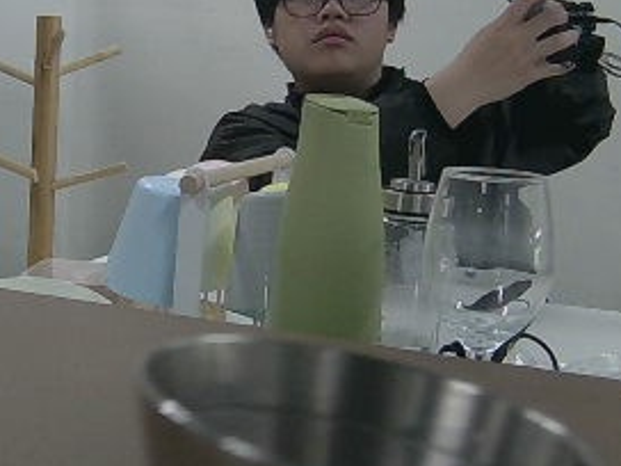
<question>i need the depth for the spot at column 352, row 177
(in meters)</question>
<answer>0.645 m</answer>
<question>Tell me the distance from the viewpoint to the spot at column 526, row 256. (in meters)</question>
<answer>0.638 m</answer>
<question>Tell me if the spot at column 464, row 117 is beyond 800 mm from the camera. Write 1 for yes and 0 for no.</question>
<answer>1</answer>
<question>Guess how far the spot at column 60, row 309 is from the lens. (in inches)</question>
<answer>24.5 in</answer>
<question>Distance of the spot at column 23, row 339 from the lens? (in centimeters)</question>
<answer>55.0 cm</answer>
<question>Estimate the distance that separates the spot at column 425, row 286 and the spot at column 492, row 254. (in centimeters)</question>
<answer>4.8 cm</answer>
